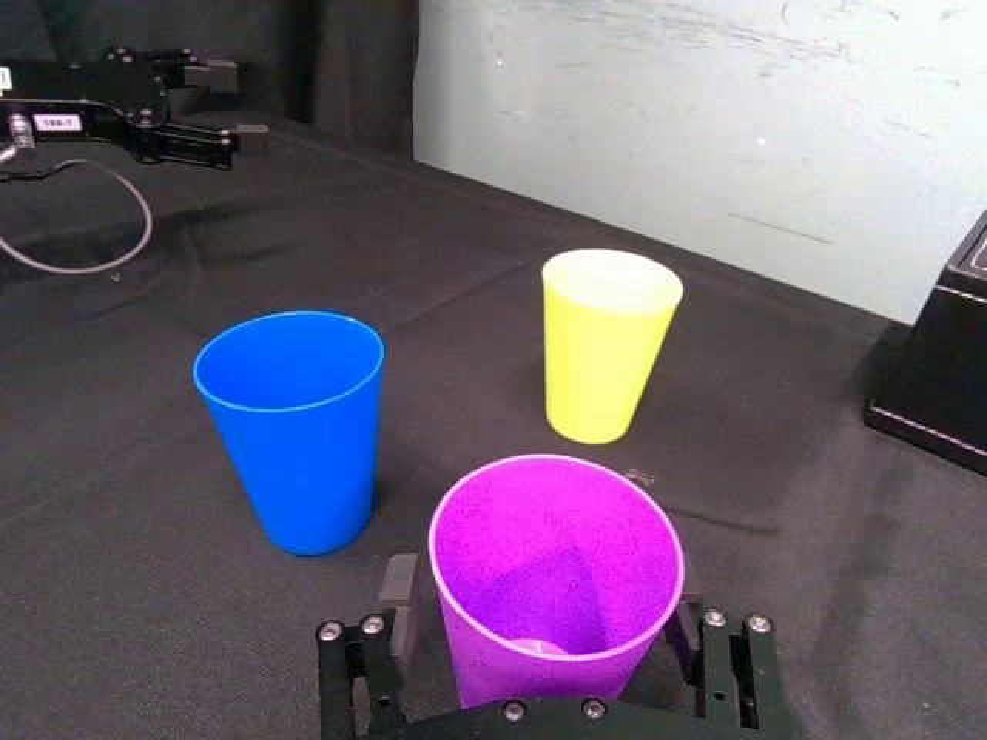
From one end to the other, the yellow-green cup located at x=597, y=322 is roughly 9.4 cm.
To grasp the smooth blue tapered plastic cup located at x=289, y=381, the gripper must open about 5.5 cm.
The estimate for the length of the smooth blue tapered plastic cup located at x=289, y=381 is 9.1 cm.
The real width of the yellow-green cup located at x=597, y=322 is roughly 5.3 cm.
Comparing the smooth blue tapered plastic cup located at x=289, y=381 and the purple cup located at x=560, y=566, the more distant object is the smooth blue tapered plastic cup.
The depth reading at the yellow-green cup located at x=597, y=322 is 25.7 cm.
